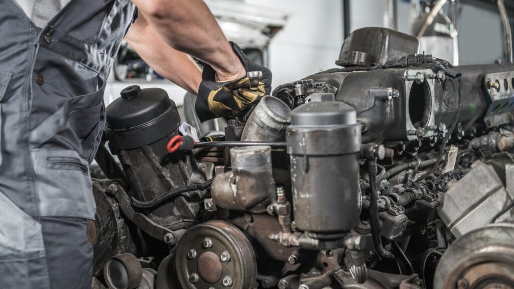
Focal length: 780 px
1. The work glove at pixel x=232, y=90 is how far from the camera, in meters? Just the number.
1.360
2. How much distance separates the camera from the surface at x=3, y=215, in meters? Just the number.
1.183
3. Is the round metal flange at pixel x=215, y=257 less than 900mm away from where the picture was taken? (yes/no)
No
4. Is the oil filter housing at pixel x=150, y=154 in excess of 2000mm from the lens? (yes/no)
No
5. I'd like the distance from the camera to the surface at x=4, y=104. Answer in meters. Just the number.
1.170
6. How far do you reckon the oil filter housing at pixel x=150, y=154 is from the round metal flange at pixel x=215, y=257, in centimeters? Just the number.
23.5
